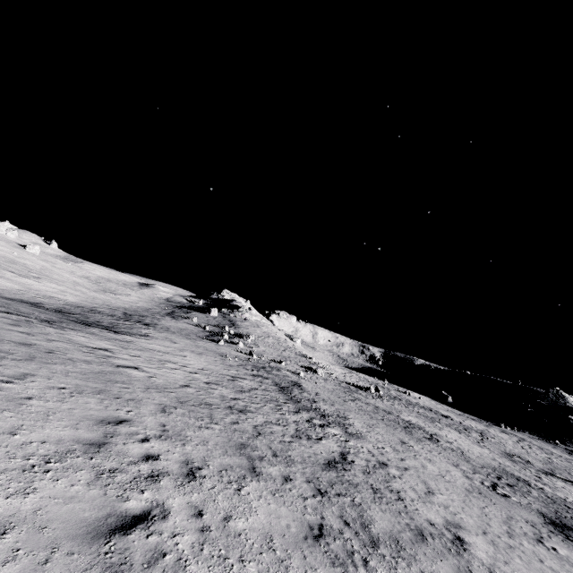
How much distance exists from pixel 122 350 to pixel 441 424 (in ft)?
150

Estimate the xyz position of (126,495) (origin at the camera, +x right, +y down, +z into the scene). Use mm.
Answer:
(-2830, 3703, 5074)

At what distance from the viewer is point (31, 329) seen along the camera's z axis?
14.8 metres

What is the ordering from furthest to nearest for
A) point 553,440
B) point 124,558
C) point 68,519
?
point 553,440
point 68,519
point 124,558

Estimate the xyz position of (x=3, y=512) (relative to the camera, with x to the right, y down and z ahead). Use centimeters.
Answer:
(-374, 298, 378)

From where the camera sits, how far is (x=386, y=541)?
7.20m

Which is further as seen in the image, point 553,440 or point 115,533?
point 553,440

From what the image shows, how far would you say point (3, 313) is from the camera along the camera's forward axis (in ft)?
53.1

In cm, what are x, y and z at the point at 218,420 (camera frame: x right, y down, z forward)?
(-277, 541, 1159)

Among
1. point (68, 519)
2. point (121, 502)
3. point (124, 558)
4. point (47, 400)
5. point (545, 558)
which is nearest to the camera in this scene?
point (124, 558)

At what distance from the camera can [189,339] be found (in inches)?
1756

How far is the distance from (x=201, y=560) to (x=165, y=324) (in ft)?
189

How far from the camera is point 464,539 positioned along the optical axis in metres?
9.10

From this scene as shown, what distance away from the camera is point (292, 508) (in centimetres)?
702

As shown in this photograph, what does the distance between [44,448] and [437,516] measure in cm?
1219

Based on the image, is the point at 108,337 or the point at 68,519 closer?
the point at 68,519

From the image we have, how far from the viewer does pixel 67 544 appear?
145 inches

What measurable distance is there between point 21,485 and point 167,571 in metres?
2.60

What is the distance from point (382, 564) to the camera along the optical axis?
616 centimetres

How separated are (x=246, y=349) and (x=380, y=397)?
27.0m

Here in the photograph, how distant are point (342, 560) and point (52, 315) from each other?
2782 cm

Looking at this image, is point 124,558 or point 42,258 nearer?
point 124,558

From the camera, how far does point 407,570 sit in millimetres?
6281
